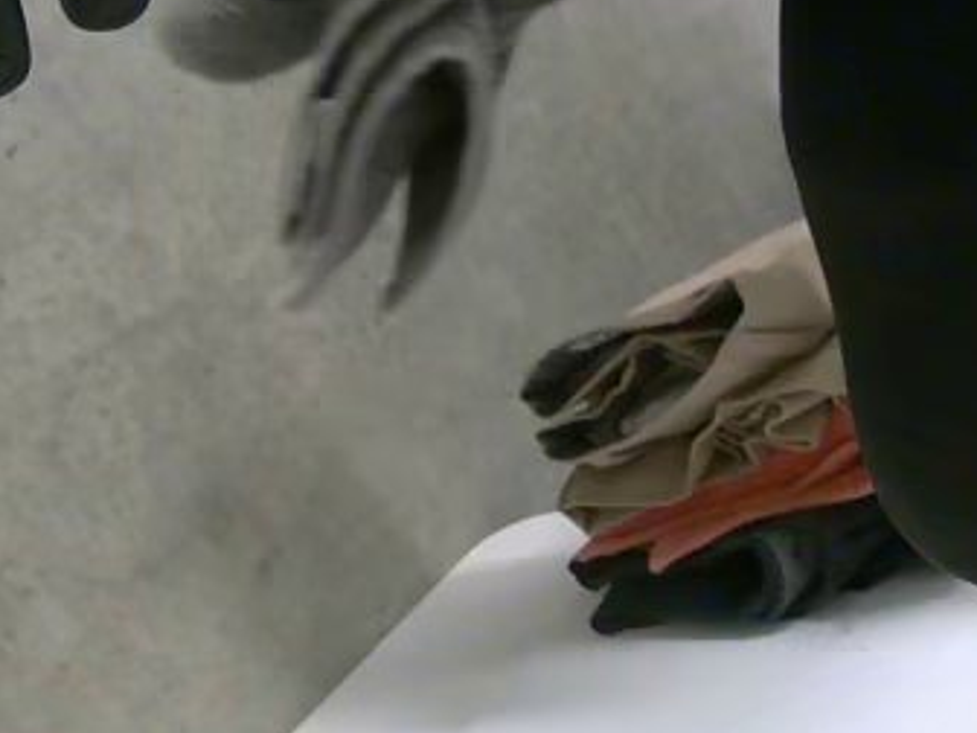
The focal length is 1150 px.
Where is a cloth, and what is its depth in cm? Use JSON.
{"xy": [774, 571], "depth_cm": 57.4}
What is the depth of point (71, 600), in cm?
72.4
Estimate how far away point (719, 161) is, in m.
1.465
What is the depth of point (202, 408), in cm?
82.8
